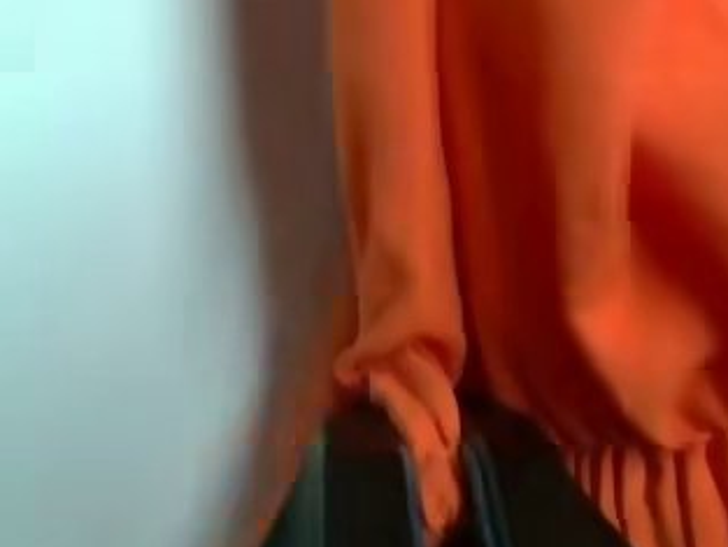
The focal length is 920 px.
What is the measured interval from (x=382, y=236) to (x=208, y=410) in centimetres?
2.9

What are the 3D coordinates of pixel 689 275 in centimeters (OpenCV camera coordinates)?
(3.2, 0.0, 9.0)

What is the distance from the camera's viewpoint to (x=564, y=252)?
8.6 cm

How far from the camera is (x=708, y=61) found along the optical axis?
0.092 metres

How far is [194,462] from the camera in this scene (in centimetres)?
9.6

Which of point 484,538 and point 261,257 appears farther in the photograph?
point 261,257

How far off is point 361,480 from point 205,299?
0.109 ft

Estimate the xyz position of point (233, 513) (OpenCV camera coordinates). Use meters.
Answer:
(-0.014, 0.026, 0.098)

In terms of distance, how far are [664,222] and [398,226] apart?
1.06 inches

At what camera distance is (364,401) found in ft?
0.271

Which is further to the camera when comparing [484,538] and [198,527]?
[198,527]

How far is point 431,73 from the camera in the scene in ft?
0.272

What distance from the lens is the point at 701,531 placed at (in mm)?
87

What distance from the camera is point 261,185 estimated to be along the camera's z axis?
0.100 metres

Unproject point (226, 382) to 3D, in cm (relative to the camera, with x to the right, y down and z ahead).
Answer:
(-1.5, 1.2, 9.8)

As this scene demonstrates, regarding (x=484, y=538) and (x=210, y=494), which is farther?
(x=210, y=494)

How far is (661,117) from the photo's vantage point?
89mm

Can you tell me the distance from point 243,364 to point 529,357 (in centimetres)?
3.1

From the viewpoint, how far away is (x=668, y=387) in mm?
88

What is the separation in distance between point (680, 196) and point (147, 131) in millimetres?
53
